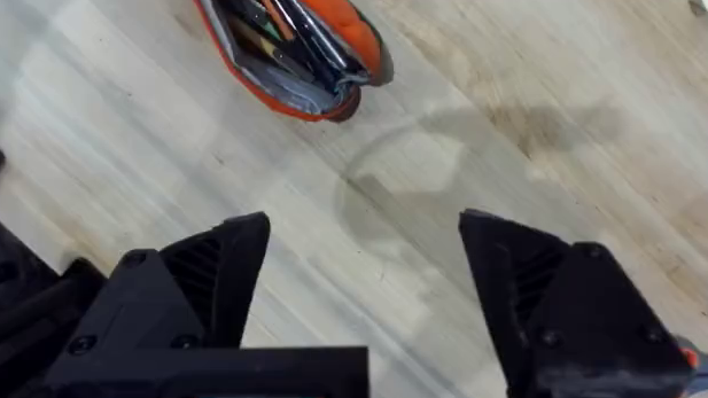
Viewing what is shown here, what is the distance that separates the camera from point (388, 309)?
17.18 inches

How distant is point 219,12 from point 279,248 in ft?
0.760

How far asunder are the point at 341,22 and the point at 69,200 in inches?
14.11

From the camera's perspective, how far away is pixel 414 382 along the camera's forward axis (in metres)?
0.450

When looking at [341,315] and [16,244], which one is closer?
[341,315]

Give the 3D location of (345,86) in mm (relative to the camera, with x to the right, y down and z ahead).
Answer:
(-7, -97, 360)

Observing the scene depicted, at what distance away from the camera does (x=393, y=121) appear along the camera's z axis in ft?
1.295

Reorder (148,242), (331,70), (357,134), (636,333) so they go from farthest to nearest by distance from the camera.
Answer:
(148,242) > (357,134) > (331,70) > (636,333)

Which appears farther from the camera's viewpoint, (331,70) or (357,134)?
(357,134)

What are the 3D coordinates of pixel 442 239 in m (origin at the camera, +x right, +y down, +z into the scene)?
(0.087, 0.039, 0.412)

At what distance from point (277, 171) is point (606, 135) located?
0.308m

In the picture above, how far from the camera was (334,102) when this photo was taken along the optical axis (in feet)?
1.164

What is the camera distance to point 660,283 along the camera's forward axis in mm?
390

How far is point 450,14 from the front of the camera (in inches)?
14.46

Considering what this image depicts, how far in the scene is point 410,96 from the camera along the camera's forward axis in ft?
1.272

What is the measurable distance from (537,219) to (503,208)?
0.034 m

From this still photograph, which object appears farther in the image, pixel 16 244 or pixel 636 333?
pixel 16 244

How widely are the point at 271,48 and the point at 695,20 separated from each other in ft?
1.170

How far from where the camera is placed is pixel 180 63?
41.4cm

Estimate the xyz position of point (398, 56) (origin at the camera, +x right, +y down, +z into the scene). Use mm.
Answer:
(41, -130, 381)

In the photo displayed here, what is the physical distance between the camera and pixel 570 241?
0.395 metres

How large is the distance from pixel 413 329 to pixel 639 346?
13.87 inches

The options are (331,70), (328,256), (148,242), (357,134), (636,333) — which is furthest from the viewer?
(148,242)
